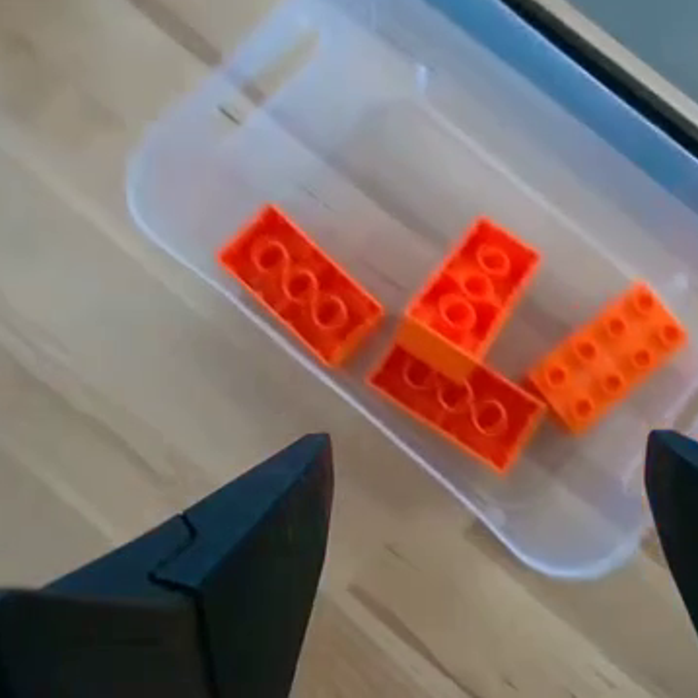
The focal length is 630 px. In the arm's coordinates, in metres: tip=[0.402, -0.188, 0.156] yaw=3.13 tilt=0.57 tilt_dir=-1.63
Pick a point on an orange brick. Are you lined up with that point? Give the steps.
Orange brick: at (477, 409)
Spot straight below the gripper: (448, 473)
Offset right in the picture ≈ 0.011 m
Offset up in the picture ≈ 0.024 m
Picture right, in the arm's axes = (cos(yaw), sin(yaw)) = (cos(3.13), sin(3.13)) = (-1.000, 0.012)
Picture up, in the arm's axes = (-sin(yaw), cos(yaw)) = (-0.012, -1.000)
Move = offset right × picture right + offset up × picture up = 0.011 × (-1.000, 0.012) + 0.024 × (-0.012, -1.000) = (-0.011, -0.024) m
Target = tip + move = (0.402, -0.188) + (-0.011, -0.024) = (0.391, -0.212) m
Distance to move = √((-0.011)² + (-0.024)²) = 0.026 m
Lined up (within 0.02 m)? 0.026 ≥ 0.02, so no
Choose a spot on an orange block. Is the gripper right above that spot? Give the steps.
Orange block: at (275, 259)
Spot straight below the gripper: (448, 473)
Offset right in the picture ≈ -0.071 m
Offset up in the picture ≈ 0.084 m
Picture right, in the arm's axes = (cos(yaw), sin(yaw)) = (cos(3.13), sin(3.13)) = (-1.000, 0.012)
Picture up, in the arm's axes = (-sin(yaw), cos(yaw)) = (-0.012, -1.000)
Move = offset right × picture right + offset up × picture up = -0.071 × (-1.000, 0.012) + 0.084 × (-0.012, -1.000) = (0.070, -0.085) m
Target = tip + move = (0.402, -0.188) + (0.070, -0.085) = (0.472, -0.273) m
Distance to move = √(0.070² + (-0.085)²) = 0.110 m
Lined up (within 0.02 m)? 0.110 ≥ 0.02, so no
